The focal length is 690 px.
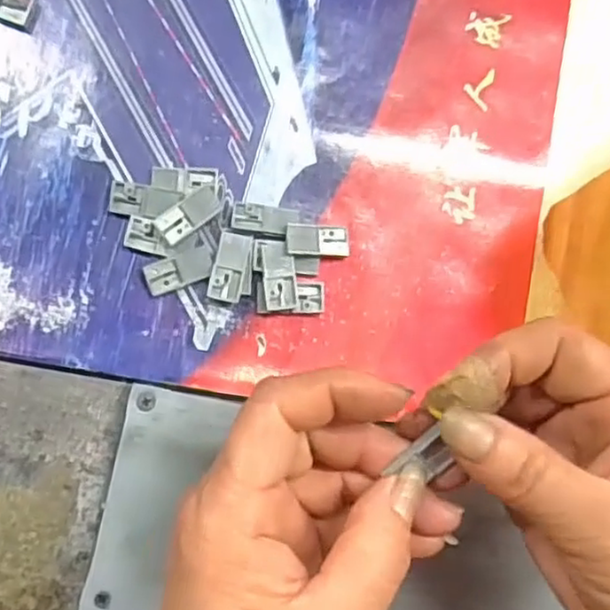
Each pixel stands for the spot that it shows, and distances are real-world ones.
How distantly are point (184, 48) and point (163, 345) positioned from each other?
0.129 m

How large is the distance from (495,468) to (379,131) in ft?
0.525

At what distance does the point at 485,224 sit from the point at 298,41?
0.380 feet

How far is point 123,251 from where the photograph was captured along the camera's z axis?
0.938ft

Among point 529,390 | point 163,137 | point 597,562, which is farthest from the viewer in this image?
point 163,137

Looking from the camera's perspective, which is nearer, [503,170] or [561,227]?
[561,227]

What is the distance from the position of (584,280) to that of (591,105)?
9.6cm

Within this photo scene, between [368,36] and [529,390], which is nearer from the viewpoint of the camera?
[529,390]

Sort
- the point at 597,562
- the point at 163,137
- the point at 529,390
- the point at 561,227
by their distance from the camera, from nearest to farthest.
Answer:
the point at 597,562 < the point at 529,390 < the point at 561,227 < the point at 163,137

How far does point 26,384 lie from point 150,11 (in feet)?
0.548

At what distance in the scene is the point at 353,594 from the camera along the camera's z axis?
0.638 feet

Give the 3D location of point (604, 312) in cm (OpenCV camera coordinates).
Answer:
(12.2, 0.3, 28.2)

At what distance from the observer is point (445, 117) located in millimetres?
308

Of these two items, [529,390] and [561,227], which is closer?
[529,390]

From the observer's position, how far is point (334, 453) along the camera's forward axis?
0.726 feet

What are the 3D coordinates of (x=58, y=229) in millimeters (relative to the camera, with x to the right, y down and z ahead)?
(-102, -31, 284)

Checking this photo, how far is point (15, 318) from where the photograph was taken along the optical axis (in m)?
0.277

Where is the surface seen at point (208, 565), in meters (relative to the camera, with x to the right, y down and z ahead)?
(-0.026, 0.071, 0.189)

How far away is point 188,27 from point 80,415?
17.2cm

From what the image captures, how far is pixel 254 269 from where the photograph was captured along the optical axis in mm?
288

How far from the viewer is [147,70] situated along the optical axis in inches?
11.54

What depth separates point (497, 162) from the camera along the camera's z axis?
0.309 m

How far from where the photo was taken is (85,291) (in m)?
0.283
